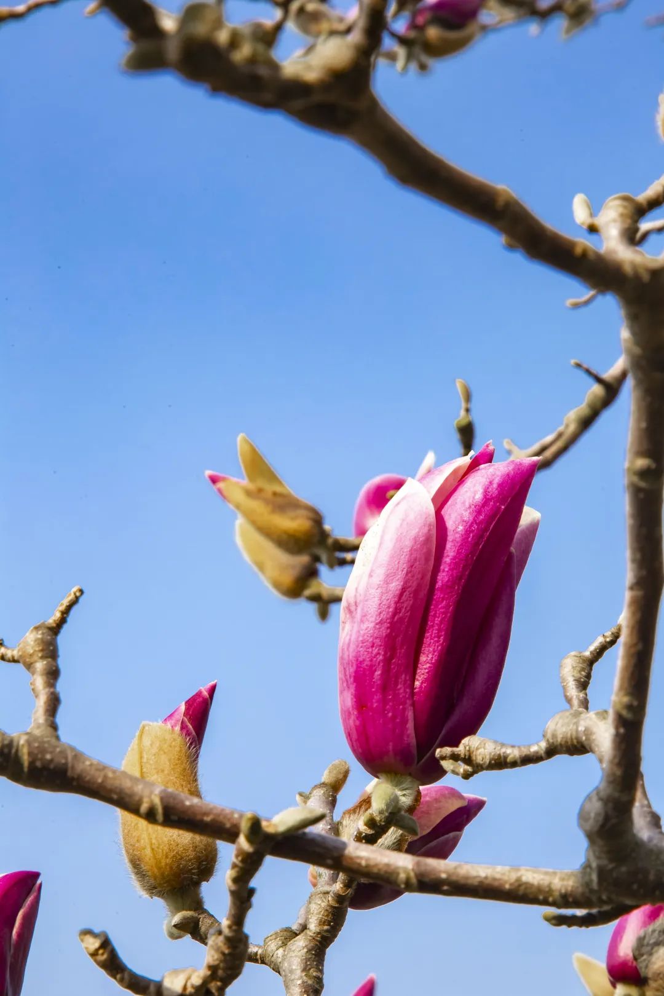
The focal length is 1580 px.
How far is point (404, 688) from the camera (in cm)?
34.8
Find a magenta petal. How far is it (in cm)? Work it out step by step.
Position in the image: (465, 583)
Opposite edges: (420, 753), (501, 463)
Span in pixels = √((501 - 420)² + (753 - 463)²) = 301 px
Real span ≈ 6.7 cm
Distance = focal length × real span / span in pixels = 1580 × 6.7 / 301 = 35.2 cm
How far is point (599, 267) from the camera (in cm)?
23.8
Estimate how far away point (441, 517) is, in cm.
35.6
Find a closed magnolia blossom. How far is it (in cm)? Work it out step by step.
Position in the image: (434, 613)
Opposite edges: (380, 774), (488, 445)
Span in pixels = √((488 - 380)² + (774 - 445)²) = 346 px
Real span ≈ 7.7 cm
Distance = focal length × real span / span in pixels = 1580 × 7.7 / 346 = 35.2 cm
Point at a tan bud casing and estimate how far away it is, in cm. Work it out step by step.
Position in the image: (157, 843)
Opposite edges: (157, 723), (170, 893)
Span in pixels = √((170 - 157)² + (893 - 723)²) = 170 px
Real span ≈ 4.2 cm
Distance = focal length × real span / span in pixels = 1580 × 4.2 / 170 = 39.0 cm
